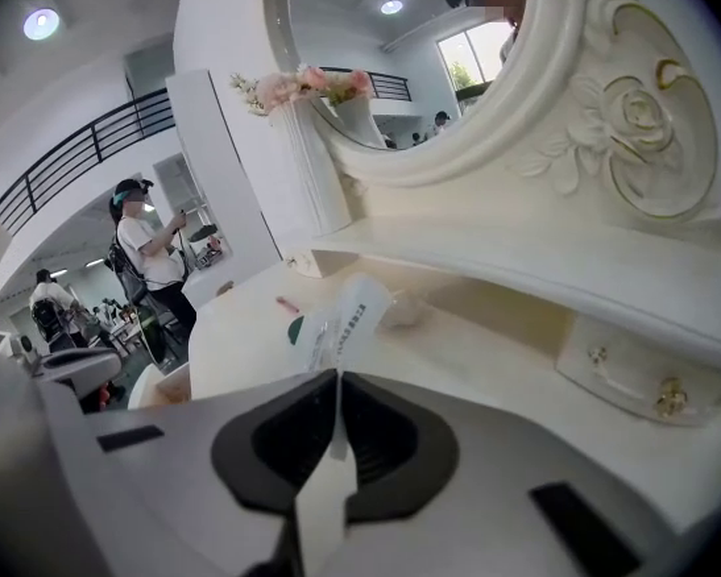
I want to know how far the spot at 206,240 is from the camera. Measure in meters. Approximately 1.956 meters.
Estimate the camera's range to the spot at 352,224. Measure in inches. Roughly 13.8 inches from the viewpoint.
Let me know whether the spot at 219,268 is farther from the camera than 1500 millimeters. nope
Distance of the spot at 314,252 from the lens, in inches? Estimated at 14.9 inches.
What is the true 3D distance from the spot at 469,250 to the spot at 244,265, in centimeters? My estimate is 116.5 centimeters.
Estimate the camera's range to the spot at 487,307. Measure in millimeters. I'd say 213 millimeters.
